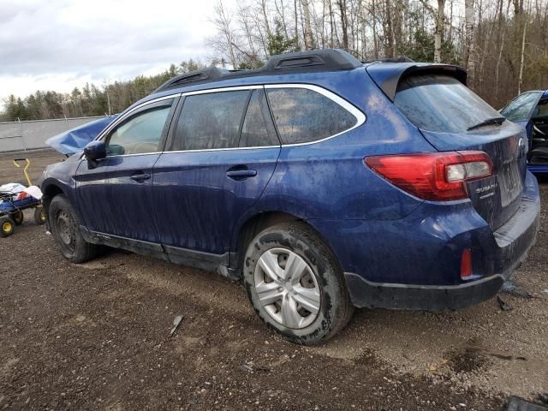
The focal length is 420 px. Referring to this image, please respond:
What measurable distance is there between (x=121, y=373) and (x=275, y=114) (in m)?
1.96

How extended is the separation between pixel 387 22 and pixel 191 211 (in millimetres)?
19272

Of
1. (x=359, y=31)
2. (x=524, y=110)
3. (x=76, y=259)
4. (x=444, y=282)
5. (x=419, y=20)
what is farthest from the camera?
(x=359, y=31)

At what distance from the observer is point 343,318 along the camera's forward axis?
2629 mm

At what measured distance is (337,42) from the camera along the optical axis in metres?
25.9

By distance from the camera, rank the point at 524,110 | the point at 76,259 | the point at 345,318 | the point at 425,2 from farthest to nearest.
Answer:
the point at 425,2 > the point at 524,110 > the point at 76,259 > the point at 345,318

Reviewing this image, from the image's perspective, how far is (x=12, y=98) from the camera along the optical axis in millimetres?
71688

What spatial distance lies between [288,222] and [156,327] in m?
1.40

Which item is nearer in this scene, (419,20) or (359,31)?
(419,20)

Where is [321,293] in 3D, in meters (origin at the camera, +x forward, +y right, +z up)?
(2.61, 0.29, -0.54)

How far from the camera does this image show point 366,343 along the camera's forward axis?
9.31 ft

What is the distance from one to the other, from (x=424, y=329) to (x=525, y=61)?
30442 mm

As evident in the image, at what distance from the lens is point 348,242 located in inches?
94.7

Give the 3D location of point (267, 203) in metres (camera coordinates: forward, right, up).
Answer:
(2.71, -0.04, 0.01)

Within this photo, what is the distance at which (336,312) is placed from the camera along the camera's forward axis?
2594mm

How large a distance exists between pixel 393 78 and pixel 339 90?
1.04 feet

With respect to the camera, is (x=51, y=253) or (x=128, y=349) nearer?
(x=128, y=349)

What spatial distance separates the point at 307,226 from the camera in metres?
2.67

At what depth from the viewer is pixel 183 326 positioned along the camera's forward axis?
3260 mm

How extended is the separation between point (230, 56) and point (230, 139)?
1336 inches

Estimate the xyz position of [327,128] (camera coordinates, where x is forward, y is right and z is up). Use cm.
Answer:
(257, 32, 46)

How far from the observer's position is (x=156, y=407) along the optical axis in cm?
238

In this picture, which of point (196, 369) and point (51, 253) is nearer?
point (196, 369)
